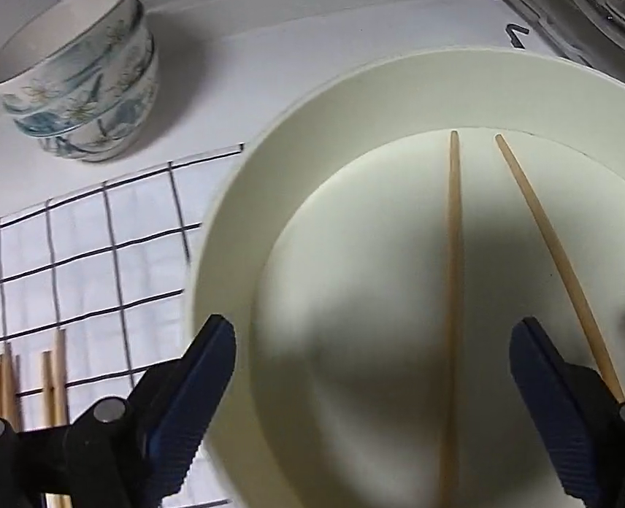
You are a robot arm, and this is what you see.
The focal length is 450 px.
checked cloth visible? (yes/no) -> Yes
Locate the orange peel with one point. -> No orange peel in this image
